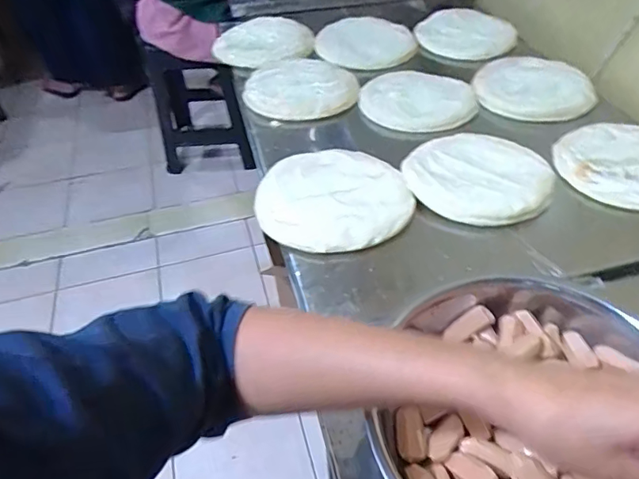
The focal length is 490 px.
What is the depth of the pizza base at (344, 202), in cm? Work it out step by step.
Edges: (253, 203), (416, 203)
Actual size ≈ 21.1 cm
Size in pixels = 416 − 253 = 163 px
Distance from the camera = focal length × actual size / size in pixels = 490 × 21.1 / 163 = 63.4 cm
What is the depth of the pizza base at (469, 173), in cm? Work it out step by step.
Edges: (400, 164), (551, 197)
Actual size ≈ 20.9 cm
Size in pixels = √((551 − 400)² + (197 − 164)²) = 155 px
Distance from the camera = focal length × actual size / size in pixels = 490 × 20.9 / 155 = 66.1 cm
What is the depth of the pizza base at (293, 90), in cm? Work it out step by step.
Edges: (242, 91), (359, 91)
Actual size ≈ 20.6 cm
Size in pixels = 359 − 242 = 117 px
Distance from the camera = focal length × actual size / size in pixels = 490 × 20.6 / 117 = 86.3 cm
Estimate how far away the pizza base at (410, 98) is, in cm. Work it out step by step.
Edges: (359, 93), (477, 113)
Actual size ≈ 20.6 cm
Size in pixels = √((477 − 359)² + (113 − 93)²) = 120 px
Distance from the camera = focal length × actual size / size in pixels = 490 × 20.6 / 120 = 84.1 cm
